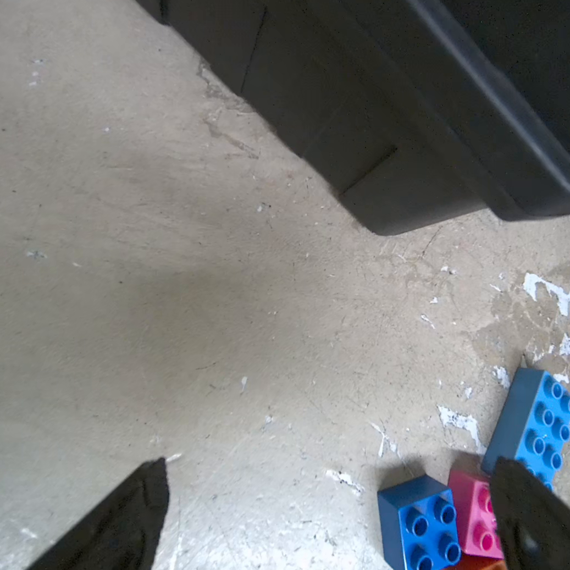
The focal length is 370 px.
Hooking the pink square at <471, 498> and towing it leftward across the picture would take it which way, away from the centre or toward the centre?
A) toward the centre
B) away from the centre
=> A
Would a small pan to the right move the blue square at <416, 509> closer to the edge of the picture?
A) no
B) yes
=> A
